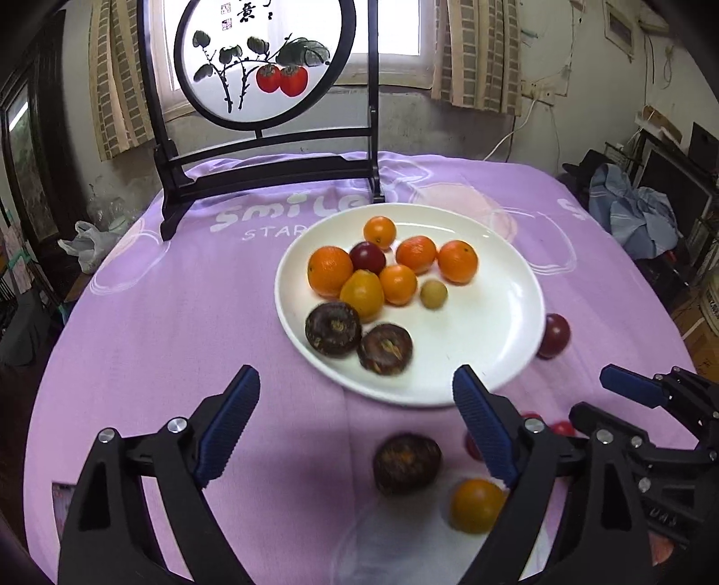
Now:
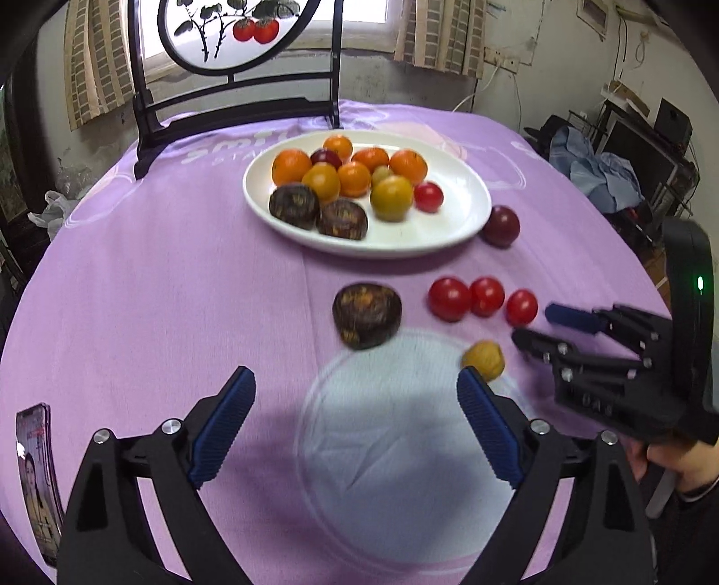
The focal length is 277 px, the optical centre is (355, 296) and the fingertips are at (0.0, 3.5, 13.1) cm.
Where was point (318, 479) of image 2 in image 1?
out of view
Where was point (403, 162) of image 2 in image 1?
[453, 257]
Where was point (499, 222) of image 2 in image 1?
[550, 334]
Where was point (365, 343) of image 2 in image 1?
[401, 491]
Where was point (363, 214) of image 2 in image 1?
[409, 342]
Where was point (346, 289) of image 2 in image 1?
[388, 444]
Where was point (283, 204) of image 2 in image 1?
[321, 333]
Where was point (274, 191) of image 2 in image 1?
[311, 313]
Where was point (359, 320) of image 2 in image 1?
[398, 478]
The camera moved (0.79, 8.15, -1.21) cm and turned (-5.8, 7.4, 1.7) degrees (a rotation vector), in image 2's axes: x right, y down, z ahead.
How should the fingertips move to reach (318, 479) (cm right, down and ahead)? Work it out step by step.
Same point in image 1: out of view, so can't triangulate
Depth by eye ~ 12.6 cm
Right of the camera ~ -2.0 cm
Down from the camera ~ 10.0 cm
From the fingertips = (right, down, depth) - fingertips = (-2.0, 10.0, 12.6) - (0.0, 3.5, 13.1) = (-2.0, 6.5, -0.5) cm
Is that point where the fingertips would close? no
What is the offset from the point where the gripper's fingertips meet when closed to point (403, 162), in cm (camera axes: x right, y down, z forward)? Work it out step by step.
Same point in image 1: (453, 257)
Lens distortion: too large to triangulate
Depth by eye ~ 27.5 cm
Right of the camera ~ 5.3 cm
Down from the camera ~ -14.7 cm
From the fingertips = (right, down, depth) - fingertips = (5.3, -14.7, 27.5) - (0.0, 3.5, 13.1) = (5.3, -18.2, 14.4) cm
Is that point where the fingertips would close? no
